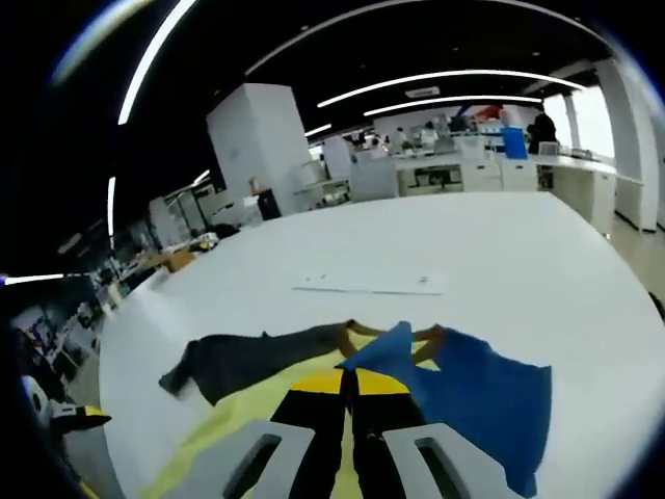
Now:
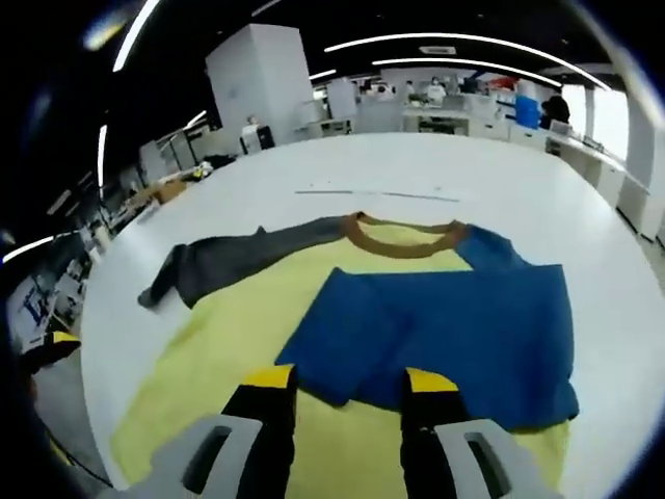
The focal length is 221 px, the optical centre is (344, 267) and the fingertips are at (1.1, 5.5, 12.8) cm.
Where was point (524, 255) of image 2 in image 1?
[501, 351]
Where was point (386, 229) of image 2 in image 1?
[373, 339]
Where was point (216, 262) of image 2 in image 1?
[229, 364]
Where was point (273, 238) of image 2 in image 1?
[276, 344]
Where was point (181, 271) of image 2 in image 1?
[197, 369]
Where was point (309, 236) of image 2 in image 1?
[306, 345]
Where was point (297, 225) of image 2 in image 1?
[296, 331]
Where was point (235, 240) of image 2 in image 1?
[244, 342]
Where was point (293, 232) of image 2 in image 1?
[293, 339]
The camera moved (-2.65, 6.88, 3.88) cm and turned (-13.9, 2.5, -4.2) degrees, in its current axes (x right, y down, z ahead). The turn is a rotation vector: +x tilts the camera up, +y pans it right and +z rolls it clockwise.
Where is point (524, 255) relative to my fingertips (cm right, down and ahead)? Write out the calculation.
In image 1: (501, 351)
Lens distortion: too large to triangulate
Depth: about 17.6 cm
Right of the camera: about 19.0 cm
Down from the camera: about -1.3 cm
Offset = (right, down, depth) - fingertips = (19.0, -1.3, 17.6) - (1.1, 5.5, 12.8) = (17.9, -6.8, 4.8) cm
Is that point where the fingertips would close? no
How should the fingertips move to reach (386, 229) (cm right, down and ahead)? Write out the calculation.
In image 1: (373, 339)
Lens distortion: too large to triangulate
Depth: about 24.0 cm
Right of the camera: about 4.7 cm
Down from the camera: about -4.3 cm
Offset = (right, down, depth) - fingertips = (4.7, -4.3, 24.0) - (1.1, 5.5, 12.8) = (3.6, -9.8, 11.2) cm
Is that point where the fingertips would close? no
